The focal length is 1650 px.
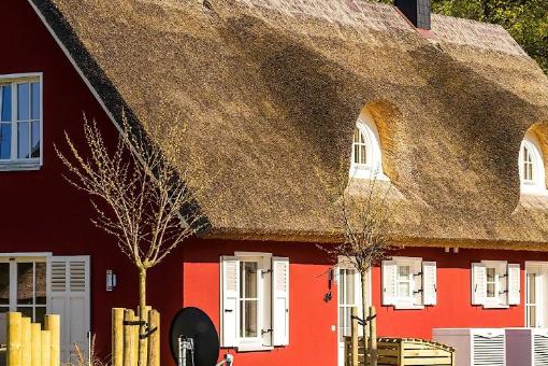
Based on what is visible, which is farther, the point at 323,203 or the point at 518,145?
the point at 518,145

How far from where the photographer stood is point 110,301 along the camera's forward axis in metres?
22.8

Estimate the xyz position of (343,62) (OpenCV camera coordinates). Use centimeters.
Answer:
(115, -199, 2741)

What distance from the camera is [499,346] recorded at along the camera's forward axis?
26716 millimetres

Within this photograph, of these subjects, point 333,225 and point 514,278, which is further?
point 514,278

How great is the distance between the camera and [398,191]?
85.4 ft

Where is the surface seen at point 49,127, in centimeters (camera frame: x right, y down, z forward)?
(-321, -79, 2349)

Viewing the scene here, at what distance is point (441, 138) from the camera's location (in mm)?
28133

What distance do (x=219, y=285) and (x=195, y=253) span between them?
2.46 feet

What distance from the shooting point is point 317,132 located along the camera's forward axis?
81.0 feet

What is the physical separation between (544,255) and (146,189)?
10789 millimetres

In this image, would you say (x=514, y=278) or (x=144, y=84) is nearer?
(x=144, y=84)

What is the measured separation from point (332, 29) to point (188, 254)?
7.93 metres

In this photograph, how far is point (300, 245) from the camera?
80.4 feet

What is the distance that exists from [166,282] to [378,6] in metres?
11.2

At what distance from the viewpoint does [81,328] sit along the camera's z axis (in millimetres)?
22919

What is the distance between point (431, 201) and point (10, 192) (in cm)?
686

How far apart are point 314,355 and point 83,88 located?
5382 mm

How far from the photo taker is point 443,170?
2733cm

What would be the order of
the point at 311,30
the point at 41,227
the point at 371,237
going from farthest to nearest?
1. the point at 311,30
2. the point at 41,227
3. the point at 371,237

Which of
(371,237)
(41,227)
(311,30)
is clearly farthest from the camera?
(311,30)

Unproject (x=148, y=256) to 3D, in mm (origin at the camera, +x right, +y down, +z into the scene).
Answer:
(-1030, 606, 13525)

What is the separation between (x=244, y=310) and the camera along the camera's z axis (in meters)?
23.6
